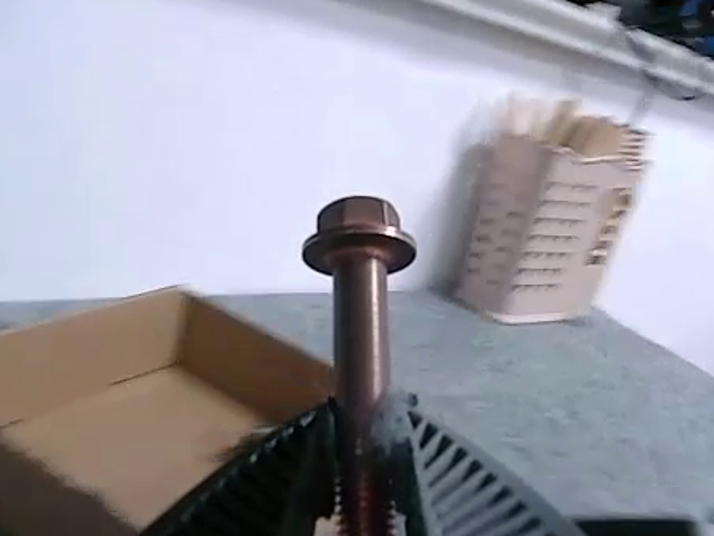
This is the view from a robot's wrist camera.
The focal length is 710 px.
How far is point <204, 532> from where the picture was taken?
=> 3.7in.
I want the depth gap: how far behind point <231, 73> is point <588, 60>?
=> 7.0in.
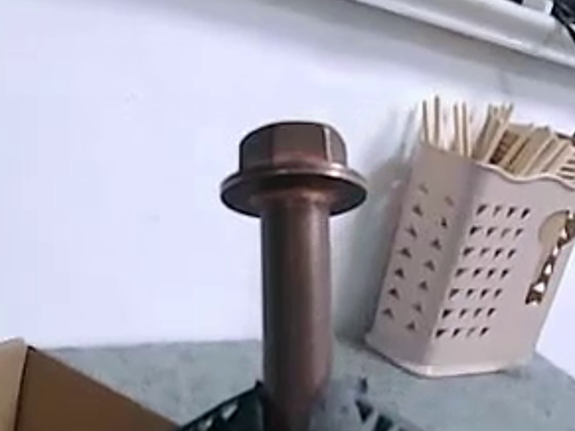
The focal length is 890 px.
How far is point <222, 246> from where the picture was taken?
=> 22.4in.
